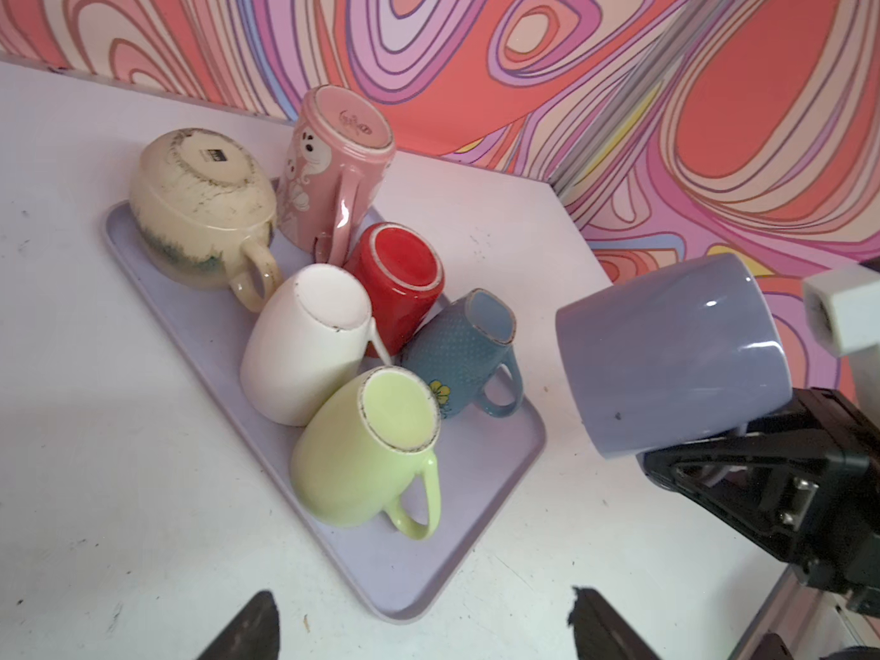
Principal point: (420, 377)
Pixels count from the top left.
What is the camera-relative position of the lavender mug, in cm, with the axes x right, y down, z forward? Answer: 11.2, -1.0, 19.5
